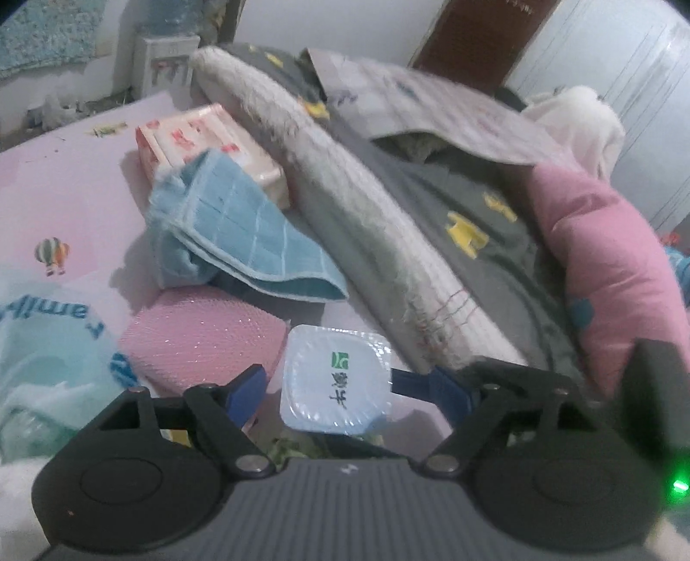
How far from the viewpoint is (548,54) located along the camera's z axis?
152.1 cm

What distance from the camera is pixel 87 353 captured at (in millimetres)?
122

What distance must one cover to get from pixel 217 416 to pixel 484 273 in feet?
1.05

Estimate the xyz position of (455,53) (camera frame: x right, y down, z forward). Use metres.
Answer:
(0.857, -1.950, 1.951)

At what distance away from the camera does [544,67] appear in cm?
160.3

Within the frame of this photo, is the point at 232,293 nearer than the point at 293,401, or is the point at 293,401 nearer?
the point at 293,401

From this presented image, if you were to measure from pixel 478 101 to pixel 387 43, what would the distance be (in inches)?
75.25

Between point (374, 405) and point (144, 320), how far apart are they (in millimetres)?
175

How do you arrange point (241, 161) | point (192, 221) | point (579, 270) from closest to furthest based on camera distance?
point (192, 221) < point (241, 161) < point (579, 270)

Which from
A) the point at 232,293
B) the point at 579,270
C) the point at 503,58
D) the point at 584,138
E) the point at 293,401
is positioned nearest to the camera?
the point at 293,401

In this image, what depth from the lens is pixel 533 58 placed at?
1.62 metres

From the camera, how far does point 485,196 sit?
46.7 centimetres

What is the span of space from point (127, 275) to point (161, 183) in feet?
0.29

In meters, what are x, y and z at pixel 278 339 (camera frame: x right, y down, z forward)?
(-0.049, 0.030, 0.216)

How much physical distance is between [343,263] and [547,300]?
28.2 centimetres

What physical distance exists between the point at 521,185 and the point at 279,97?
1.513ft

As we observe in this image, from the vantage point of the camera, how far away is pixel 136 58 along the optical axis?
979 mm

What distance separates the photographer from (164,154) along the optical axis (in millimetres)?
245

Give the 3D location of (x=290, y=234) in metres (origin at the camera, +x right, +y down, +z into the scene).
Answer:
(-0.047, -0.048, 0.247)

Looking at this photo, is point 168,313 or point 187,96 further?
point 187,96

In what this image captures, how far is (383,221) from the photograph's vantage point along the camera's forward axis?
25.7cm

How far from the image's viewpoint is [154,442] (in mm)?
61
